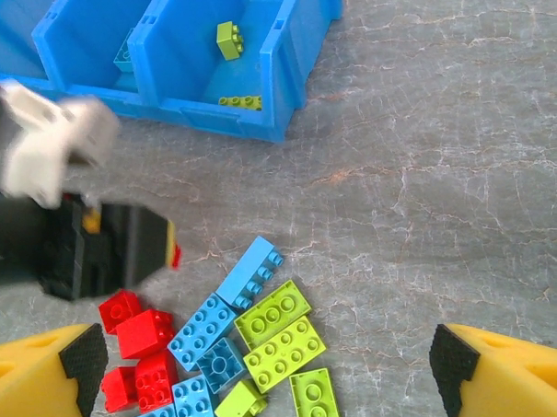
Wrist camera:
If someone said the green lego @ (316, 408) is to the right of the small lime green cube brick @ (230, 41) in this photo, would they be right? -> Yes.
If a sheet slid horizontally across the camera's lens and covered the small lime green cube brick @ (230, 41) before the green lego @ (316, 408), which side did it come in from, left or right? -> Left.
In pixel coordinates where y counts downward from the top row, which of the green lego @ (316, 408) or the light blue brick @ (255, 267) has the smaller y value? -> The light blue brick.
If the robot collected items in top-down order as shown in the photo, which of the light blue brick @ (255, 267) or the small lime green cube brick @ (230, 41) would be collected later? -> The light blue brick.
